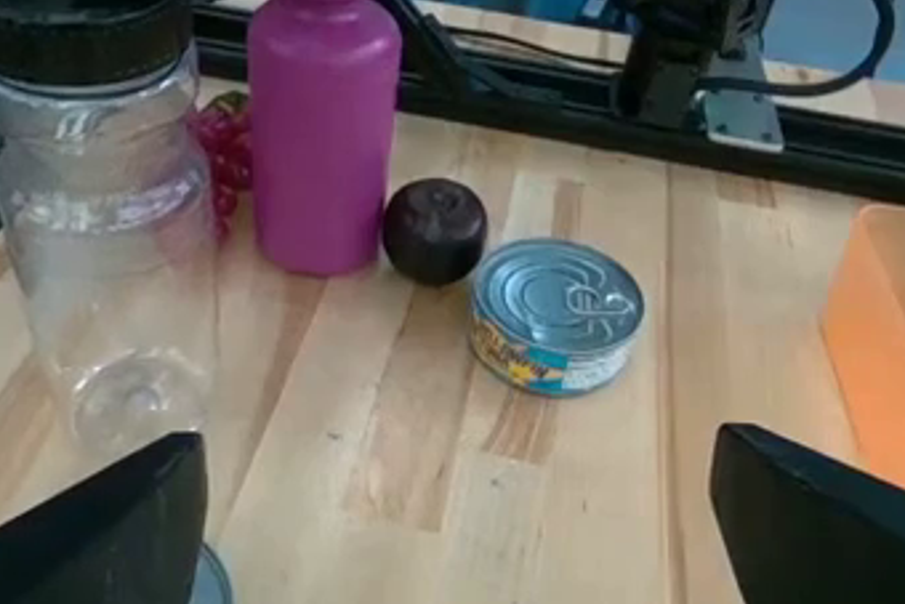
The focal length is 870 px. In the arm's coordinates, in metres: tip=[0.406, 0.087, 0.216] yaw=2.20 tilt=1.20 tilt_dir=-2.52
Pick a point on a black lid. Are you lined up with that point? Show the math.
Black lid: at (73, 25)
Going straight down, the gripper lands: below the image
Error right in the image ≈ -0.101 m
Error up in the image ≈ 0.164 m
Image right, in the arm's axes = (cos(yaw), sin(yaw)) = (cos(2.20), sin(2.20)) = (-0.589, 0.808)
Image up, in the arm's axes = (-sin(yaw), cos(yaw)) = (-0.808, -0.589)
Move = error right × image right + error up × image up = -0.101 × (-0.589, 0.808) + 0.164 × (-0.808, -0.589) = (-0.073, -0.178) m
Goal = tip + move = (0.406, 0.087) + (-0.073, -0.178) = (0.333, -0.091) m
Length of the move = √((-0.073)² + (-0.178)²) = 0.192 m
Lined up (within 0.02 m)? 0.192 ≥ 0.02, so no
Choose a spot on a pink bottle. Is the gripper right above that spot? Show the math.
Pink bottle: at (323, 33)
Going straight down, the gripper lands: below the image
Error right in the image ≈ -0.042 m
Error up in the image ≈ 0.305 m
Image right, in the arm's axes = (cos(yaw), sin(yaw)) = (cos(2.20), sin(2.20)) = (-0.589, 0.808)
Image up, in the arm's axes = (-sin(yaw), cos(yaw)) = (-0.808, -0.589)
Move = error right × image right + error up × image up = -0.042 × (-0.589, 0.808) + 0.305 × (-0.808, -0.589) = (-0.222, -0.214) m
Goal = tip + move = (0.406, 0.087) + (-0.222, -0.214) = (0.184, -0.127) m
Length of the move = √((-0.222)² + (-0.214)²) = 0.308 m
Lined up (within 0.02 m)? 0.308 ≥ 0.02, so no
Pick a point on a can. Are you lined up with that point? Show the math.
Can: at (557, 299)
Going straight down, the gripper lands: below the image
Error right in the image ≈ 0.073 m
Error up in the image ≈ 0.256 m
Image right, in the arm's axes = (cos(yaw), sin(yaw)) = (cos(2.20), sin(2.20)) = (-0.589, 0.808)
Image up, in the arm's axes = (-sin(yaw), cos(yaw)) = (-0.808, -0.589)
Move = error right × image right + error up × image up = 0.073 × (-0.589, 0.808) + 0.256 × (-0.808, -0.589) = (-0.250, -0.092) m
Goal = tip + move = (0.406, 0.087) + (-0.250, -0.092) = (0.156, -0.005) m
Length of the move = √((-0.250)² + (-0.092)²) = 0.266 m
Lined up (within 0.02 m)? 0.266 ≥ 0.02, so no
